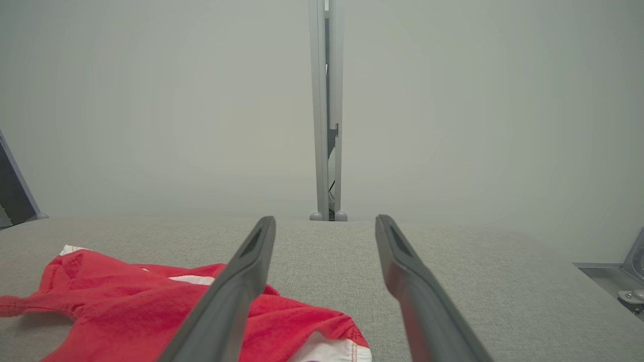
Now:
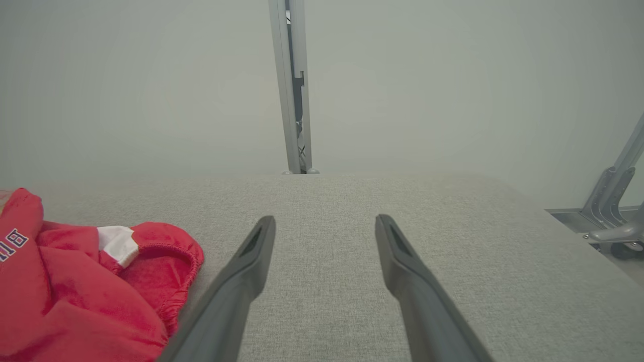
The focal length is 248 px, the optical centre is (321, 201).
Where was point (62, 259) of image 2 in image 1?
[129, 305]
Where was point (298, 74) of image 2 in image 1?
[333, 126]
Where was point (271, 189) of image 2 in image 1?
[307, 237]
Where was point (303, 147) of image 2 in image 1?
[333, 190]
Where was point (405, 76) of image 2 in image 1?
[435, 128]
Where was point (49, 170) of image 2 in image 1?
[98, 199]
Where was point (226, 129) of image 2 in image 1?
[262, 171]
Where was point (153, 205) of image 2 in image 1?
[199, 248]
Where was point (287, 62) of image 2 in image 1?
[323, 114]
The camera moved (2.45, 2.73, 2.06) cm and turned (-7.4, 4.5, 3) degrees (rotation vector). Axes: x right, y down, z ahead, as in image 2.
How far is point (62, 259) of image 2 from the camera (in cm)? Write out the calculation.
Same point in image 1: (129, 305)
Lens distortion: too large to triangulate
Depth by eye ≈ 18.6 cm
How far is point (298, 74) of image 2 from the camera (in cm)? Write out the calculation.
Same point in image 1: (333, 126)
Lens distortion: small
Corrected for the turn = (333, 126) rotated by (7.4, -4.5, -3) degrees = (309, 89)
Disparity in y = 89 - 74 = 15 px
Pixels from centre = 89 - 201 = -112 px
Depth = (focal length · move down - pixels from centre · move ahead) / disparity = (248 · 2.73 - (-112) · 2.06) / 15 = (677.04 - (-230.72)) / 15 = 907.76 / 15 = 60.5 cm
